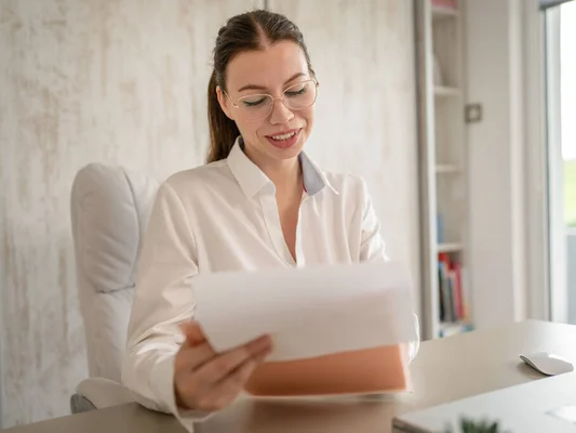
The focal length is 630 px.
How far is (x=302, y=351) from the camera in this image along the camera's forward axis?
720 millimetres

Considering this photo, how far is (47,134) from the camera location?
6.70 ft

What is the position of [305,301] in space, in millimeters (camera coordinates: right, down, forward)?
(19, 92, 691)

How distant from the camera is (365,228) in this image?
4.62 feet

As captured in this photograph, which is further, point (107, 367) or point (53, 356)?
point (53, 356)

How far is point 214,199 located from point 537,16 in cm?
231

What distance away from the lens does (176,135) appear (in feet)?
7.52

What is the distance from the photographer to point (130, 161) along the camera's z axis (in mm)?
2204

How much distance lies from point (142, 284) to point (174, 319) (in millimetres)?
100

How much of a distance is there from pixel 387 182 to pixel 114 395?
6.29ft

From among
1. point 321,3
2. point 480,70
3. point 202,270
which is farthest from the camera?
point 480,70

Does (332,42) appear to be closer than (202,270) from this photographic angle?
No

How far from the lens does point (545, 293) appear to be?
301 cm

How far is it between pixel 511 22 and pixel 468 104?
1.40 ft

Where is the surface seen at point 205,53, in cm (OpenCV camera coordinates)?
(-30, -60, 234)

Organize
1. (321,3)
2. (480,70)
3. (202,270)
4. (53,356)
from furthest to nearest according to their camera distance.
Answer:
(480,70) → (321,3) → (53,356) → (202,270)

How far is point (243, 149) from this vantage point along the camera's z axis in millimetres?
1378

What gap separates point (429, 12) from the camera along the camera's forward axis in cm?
287

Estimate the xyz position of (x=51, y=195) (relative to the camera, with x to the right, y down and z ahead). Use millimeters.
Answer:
(-765, -68, 2058)

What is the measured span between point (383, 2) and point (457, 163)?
917mm

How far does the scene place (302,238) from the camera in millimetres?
1325

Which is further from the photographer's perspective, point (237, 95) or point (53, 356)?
point (53, 356)

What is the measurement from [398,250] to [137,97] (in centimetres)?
131
